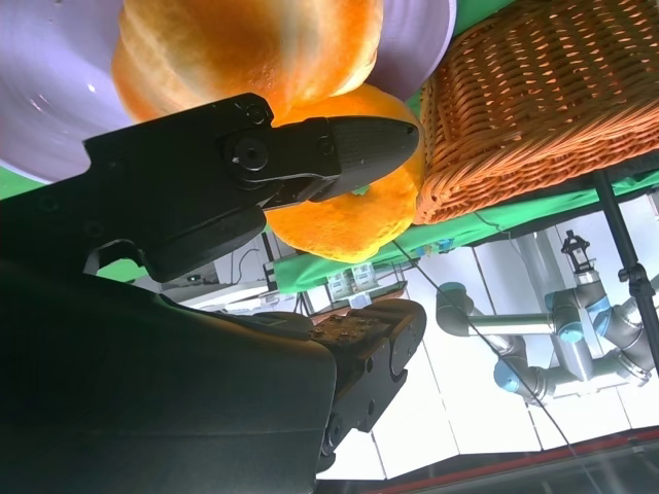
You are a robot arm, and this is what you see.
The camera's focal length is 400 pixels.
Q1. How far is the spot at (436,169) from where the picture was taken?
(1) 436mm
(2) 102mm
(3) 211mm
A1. 3

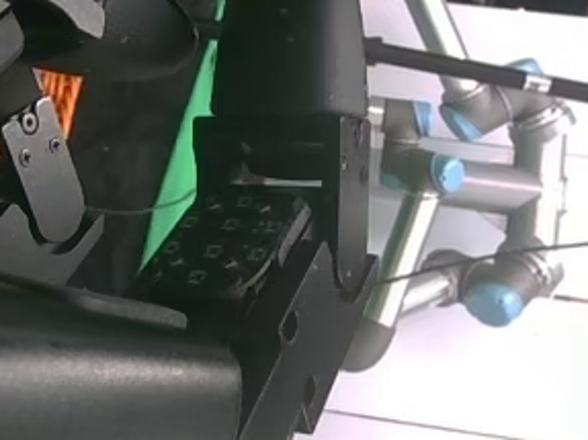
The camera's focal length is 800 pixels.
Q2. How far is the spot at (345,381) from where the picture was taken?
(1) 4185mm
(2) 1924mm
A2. 2

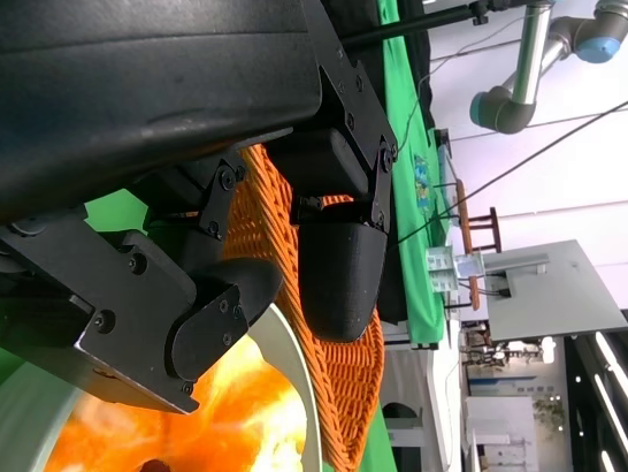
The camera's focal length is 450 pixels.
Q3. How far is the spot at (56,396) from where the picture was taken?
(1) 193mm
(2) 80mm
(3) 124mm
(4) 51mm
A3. 3

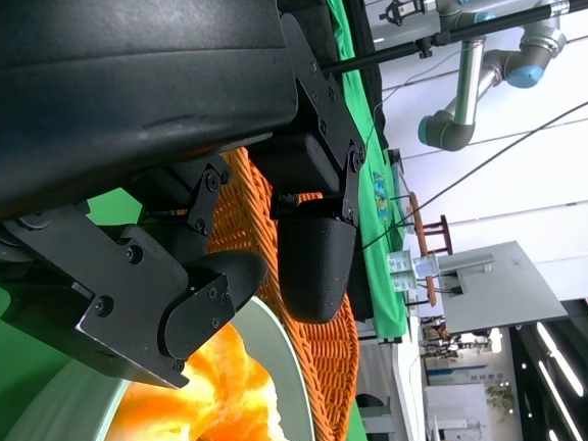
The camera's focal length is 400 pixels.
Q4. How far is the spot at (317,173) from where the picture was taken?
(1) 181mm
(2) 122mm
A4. 2

